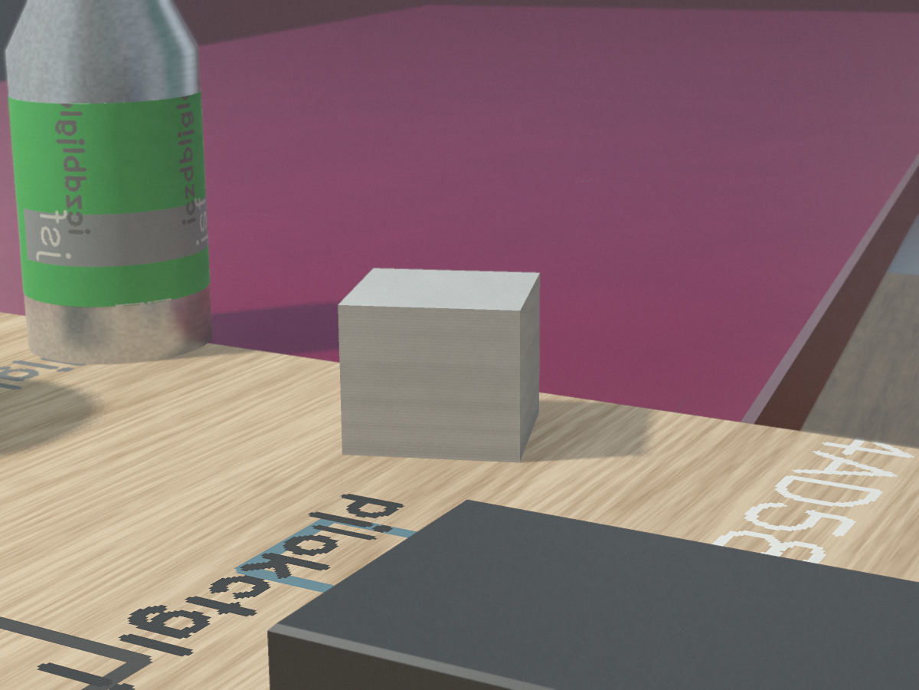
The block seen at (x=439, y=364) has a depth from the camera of 13.7 inches.
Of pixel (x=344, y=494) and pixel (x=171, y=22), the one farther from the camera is pixel (x=171, y=22).
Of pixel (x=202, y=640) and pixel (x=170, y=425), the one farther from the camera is pixel (x=170, y=425).
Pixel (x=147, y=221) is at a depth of 16.6 inches.
